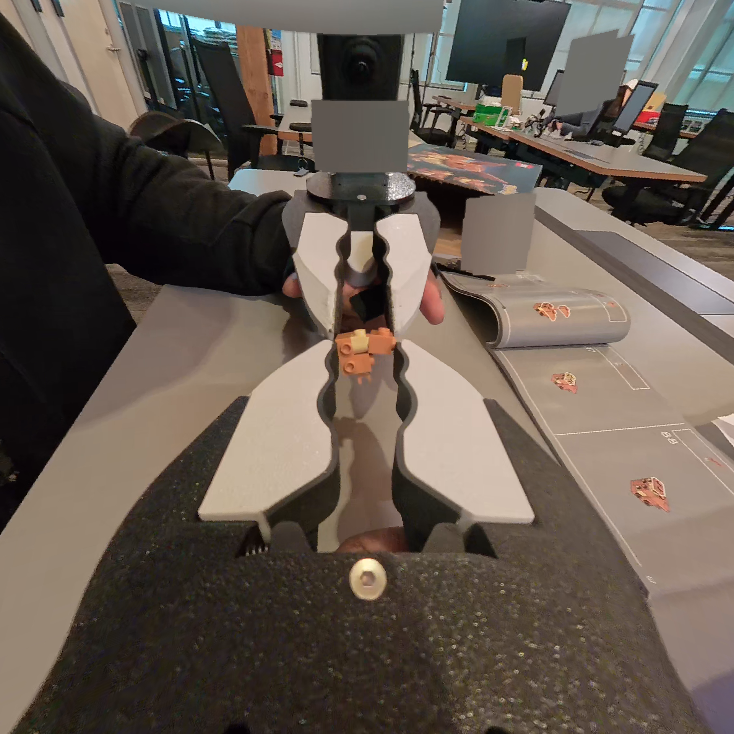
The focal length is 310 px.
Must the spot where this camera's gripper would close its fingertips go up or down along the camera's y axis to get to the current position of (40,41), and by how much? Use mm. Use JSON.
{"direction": "up", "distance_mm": 2054}

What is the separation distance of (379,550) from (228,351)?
193 mm

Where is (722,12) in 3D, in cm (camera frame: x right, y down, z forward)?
(492.9, -490.8, 426.7)

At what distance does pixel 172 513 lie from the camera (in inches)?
2.45

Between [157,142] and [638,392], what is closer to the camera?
[638,392]

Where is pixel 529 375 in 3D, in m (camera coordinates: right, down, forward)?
(0.139, 0.007, 0.264)

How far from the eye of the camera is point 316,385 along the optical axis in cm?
9.8

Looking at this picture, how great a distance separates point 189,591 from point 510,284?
39.5 centimetres

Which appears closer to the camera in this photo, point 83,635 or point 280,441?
point 83,635

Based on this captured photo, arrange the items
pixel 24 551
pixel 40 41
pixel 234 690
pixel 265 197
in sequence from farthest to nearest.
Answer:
pixel 40 41, pixel 265 197, pixel 24 551, pixel 234 690

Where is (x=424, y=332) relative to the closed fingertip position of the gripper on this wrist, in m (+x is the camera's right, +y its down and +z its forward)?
(0.057, -0.025, 0.159)

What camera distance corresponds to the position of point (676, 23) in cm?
458.0

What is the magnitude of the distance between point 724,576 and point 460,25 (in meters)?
6.07

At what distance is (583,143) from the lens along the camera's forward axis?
8.249ft

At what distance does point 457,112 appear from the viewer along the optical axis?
3.60 meters

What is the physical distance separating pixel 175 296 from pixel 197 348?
90mm

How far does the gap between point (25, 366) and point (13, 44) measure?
0.23 metres

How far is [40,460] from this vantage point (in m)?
0.19

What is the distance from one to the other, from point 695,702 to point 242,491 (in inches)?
8.48

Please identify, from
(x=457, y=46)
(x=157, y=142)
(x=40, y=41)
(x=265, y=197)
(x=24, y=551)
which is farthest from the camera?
(x=457, y=46)

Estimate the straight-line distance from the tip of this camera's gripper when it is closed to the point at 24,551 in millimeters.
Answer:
195

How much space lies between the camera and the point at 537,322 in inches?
10.70

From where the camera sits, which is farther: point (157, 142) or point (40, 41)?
point (40, 41)

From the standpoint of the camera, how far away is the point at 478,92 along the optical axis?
4747 mm

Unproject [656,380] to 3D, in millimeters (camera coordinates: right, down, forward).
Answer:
(262, 12, 279)

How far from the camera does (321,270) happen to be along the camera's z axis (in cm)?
15.4

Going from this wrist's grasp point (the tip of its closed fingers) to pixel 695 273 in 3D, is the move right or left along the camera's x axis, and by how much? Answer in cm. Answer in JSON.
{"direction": "right", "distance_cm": 49.1}
